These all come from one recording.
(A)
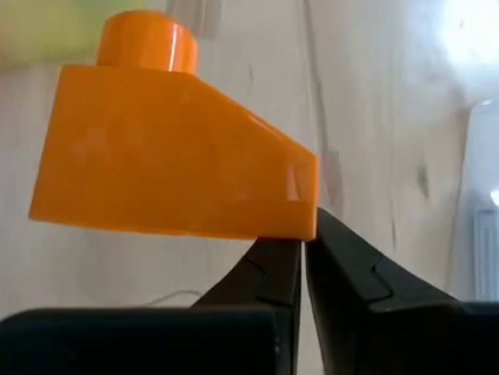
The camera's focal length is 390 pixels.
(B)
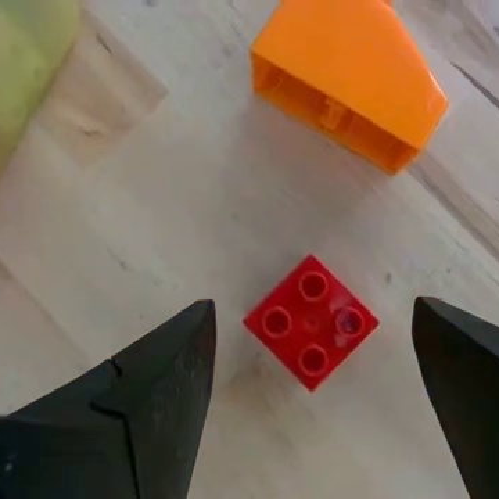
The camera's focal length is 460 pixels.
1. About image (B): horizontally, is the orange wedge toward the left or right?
right
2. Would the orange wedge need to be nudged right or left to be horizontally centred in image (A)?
right
